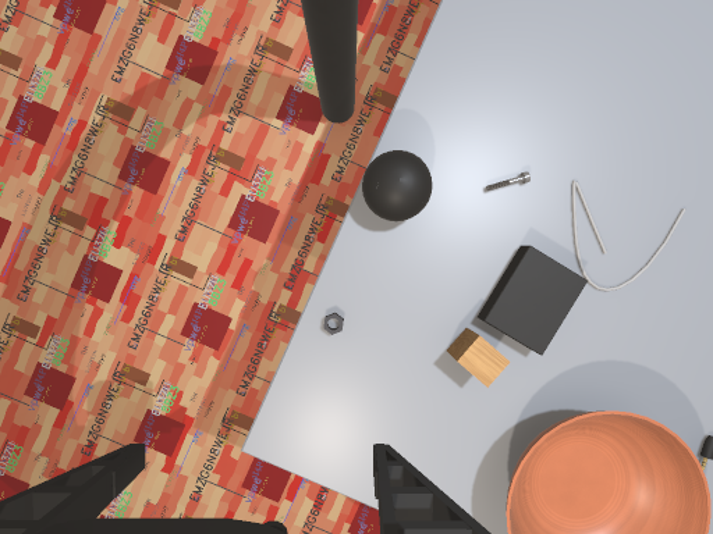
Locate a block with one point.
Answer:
(478,356)

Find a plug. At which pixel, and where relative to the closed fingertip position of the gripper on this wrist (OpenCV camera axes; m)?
(706, 451), offset (0.399, 0.134, 0.295)

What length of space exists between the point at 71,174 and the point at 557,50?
1.174 m

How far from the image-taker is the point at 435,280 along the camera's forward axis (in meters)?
0.421

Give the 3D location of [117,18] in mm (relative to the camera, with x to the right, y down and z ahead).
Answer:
(-633, -659, 1068)

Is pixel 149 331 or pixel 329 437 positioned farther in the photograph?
pixel 149 331

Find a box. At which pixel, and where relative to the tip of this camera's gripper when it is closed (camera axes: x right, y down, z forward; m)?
(532, 298), offset (0.205, -0.029, 0.271)

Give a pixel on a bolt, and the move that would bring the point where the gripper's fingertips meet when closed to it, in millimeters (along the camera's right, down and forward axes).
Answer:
(511, 181), offset (189, -147, 283)

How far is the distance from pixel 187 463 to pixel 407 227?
3.406 feet

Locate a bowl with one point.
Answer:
(607, 480)

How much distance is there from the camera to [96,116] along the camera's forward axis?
3.525 feet

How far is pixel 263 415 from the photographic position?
42.2 cm

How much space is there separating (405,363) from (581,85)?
1.122ft

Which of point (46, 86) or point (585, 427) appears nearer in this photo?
point (585, 427)

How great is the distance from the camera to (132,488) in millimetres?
1105

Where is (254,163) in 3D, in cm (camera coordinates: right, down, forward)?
(-27.6, -27.9, 108.5)

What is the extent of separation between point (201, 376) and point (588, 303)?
0.984m

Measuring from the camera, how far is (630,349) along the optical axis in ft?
1.400

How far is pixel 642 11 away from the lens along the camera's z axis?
1.367ft

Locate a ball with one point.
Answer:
(397, 185)

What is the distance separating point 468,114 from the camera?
0.417 meters

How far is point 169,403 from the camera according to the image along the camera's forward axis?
110.0 centimetres

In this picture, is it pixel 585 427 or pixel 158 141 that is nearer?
pixel 585 427
